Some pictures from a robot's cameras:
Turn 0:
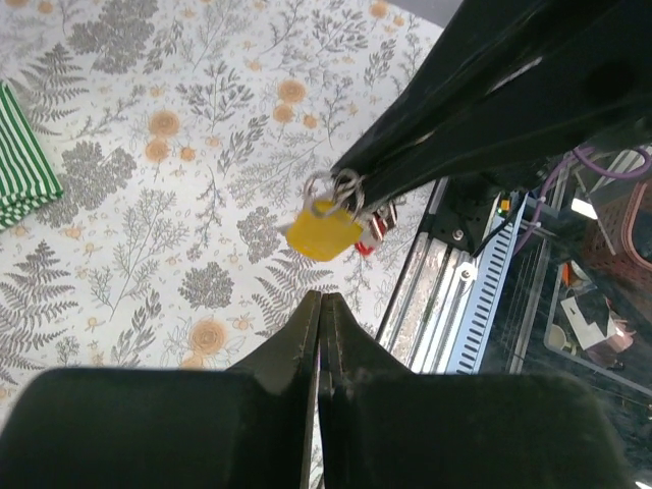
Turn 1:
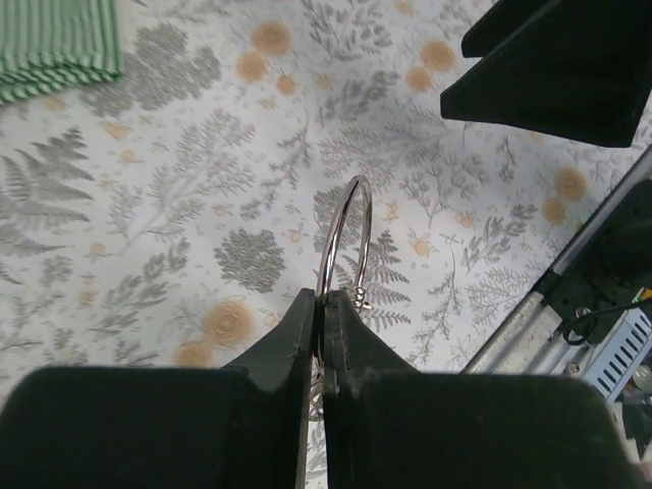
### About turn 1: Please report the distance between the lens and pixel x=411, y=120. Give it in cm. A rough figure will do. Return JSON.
{"answer_cm": 41}

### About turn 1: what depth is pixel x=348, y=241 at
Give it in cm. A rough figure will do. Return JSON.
{"answer_cm": 38}

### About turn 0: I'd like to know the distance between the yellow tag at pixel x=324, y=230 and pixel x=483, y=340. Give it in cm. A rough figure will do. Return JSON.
{"answer_cm": 43}

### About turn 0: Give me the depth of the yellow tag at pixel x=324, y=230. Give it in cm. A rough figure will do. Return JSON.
{"answer_cm": 14}

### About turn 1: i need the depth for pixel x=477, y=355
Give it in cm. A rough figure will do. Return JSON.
{"answer_cm": 38}

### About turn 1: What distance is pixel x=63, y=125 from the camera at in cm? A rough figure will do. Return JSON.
{"answer_cm": 35}

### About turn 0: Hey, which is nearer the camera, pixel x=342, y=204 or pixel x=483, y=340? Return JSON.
{"answer": "pixel x=342, y=204"}

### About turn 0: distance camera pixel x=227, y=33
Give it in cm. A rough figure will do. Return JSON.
{"answer_cm": 59}

